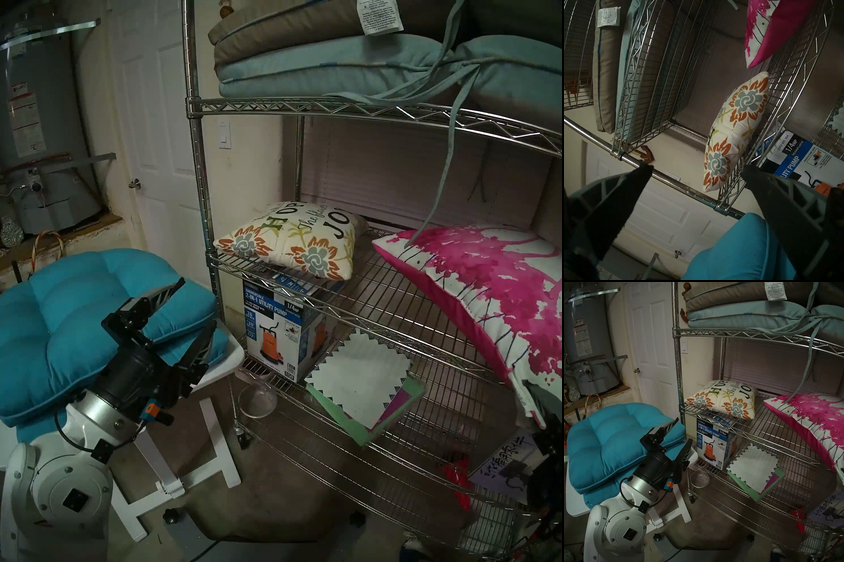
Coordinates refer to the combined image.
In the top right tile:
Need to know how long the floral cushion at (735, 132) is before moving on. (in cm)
31.7

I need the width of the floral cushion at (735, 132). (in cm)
10.8

